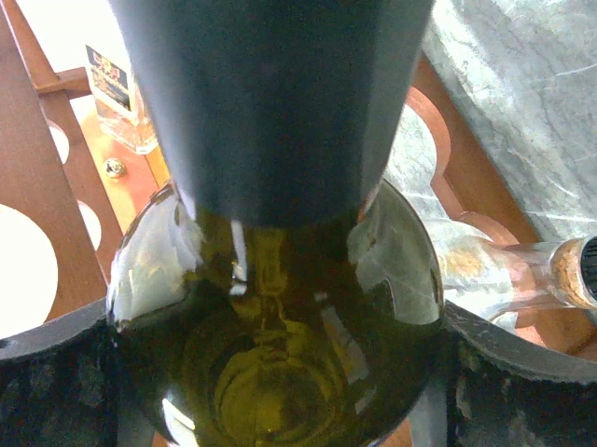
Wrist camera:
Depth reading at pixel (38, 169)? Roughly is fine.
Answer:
185 mm
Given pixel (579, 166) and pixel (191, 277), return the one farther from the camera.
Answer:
pixel (579, 166)
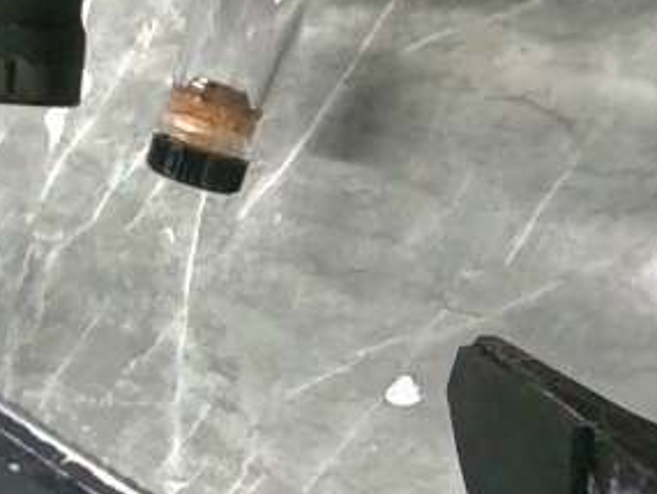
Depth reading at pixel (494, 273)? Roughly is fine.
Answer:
289 mm
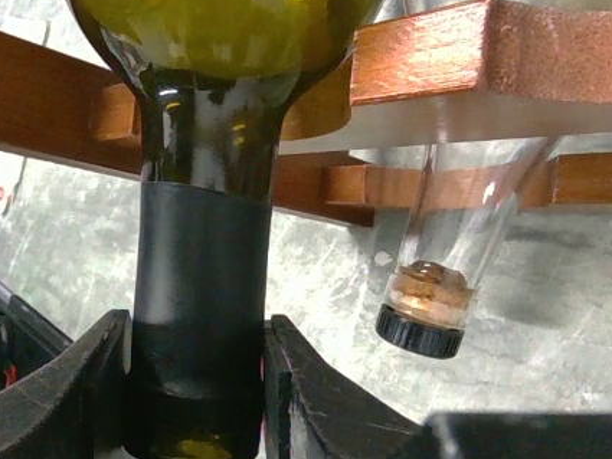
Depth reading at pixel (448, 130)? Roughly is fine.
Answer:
132 mm
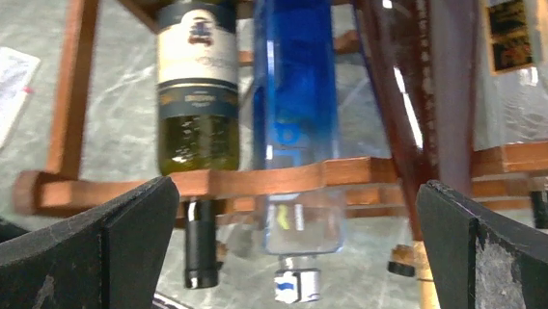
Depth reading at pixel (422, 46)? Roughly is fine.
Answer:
206 mm
